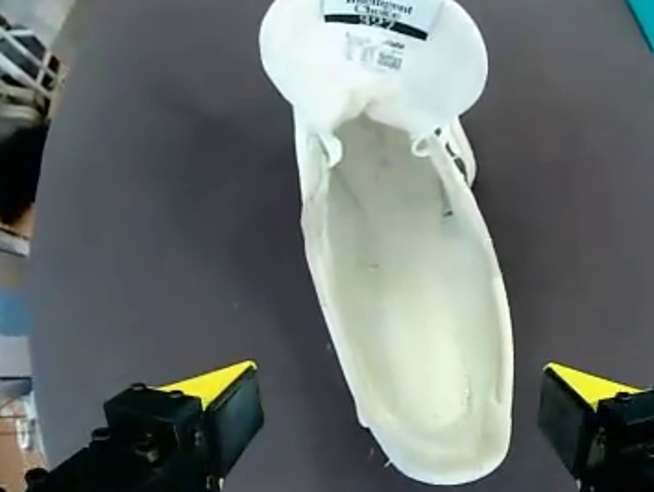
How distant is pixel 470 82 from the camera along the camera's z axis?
11.4cm

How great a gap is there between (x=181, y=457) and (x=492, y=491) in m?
0.225

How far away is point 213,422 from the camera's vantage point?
85mm

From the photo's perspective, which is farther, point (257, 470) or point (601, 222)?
point (257, 470)

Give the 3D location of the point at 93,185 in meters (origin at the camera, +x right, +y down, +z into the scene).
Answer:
(-0.227, -0.053, 0.322)

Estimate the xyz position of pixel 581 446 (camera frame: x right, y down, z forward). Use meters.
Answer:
(0.056, 0.049, 0.068)

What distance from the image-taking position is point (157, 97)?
324 millimetres

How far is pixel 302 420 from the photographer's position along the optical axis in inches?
9.53

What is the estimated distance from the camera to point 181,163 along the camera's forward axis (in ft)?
0.986

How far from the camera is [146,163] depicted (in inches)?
12.19

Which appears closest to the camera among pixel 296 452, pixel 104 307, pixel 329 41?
pixel 329 41

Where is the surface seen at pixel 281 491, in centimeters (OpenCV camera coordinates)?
(-4.0, 17.1, 23.5)

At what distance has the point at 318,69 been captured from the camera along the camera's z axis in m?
0.132

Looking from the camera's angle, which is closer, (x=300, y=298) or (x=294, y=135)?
(x=300, y=298)

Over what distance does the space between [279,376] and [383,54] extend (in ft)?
0.674

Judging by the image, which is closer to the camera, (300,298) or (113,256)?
(300,298)

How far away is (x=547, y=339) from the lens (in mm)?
217

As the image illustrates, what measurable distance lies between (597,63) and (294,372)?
1.118 feet

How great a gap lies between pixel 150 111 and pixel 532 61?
336mm

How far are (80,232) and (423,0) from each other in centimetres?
34.7

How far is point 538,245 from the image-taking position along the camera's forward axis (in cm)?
23.0

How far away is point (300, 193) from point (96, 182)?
20.9 cm

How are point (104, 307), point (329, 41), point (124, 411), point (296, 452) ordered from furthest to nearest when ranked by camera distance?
point (104, 307) → point (296, 452) → point (329, 41) → point (124, 411)
